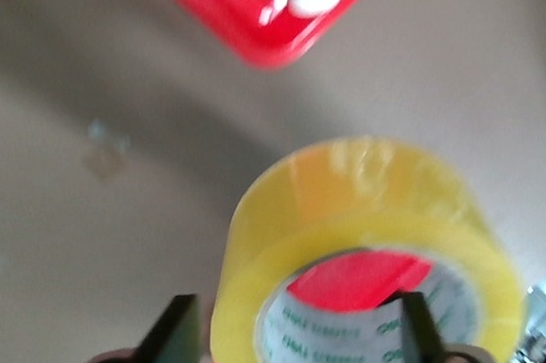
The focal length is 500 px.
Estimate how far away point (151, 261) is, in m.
0.466
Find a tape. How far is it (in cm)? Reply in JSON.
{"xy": [354, 199], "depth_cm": 16.3}
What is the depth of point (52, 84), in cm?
32.6
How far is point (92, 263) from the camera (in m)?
0.429
